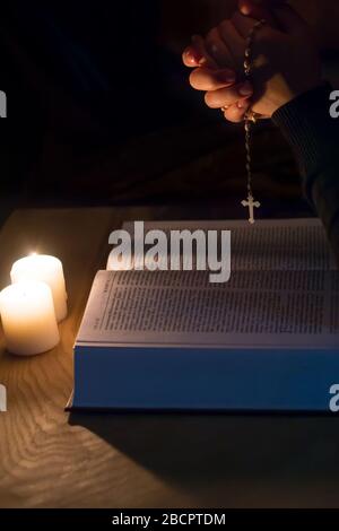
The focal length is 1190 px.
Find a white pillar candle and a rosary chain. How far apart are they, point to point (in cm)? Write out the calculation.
White pillar candle: pixel (43, 275), depth ≈ 119.6 cm
Rosary chain: pixel (249, 112), depth ≈ 128.7 cm
Gap across the image ≈ 27.5 cm
Depth gap = 128.7 - 119.6 = 9.1 cm
Distance = √(gap across the image² + depth gap²) = √(27.5² + 9.1²) = 29.0 cm
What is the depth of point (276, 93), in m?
1.228
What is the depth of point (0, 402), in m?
1.090
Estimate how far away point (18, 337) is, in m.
1.142
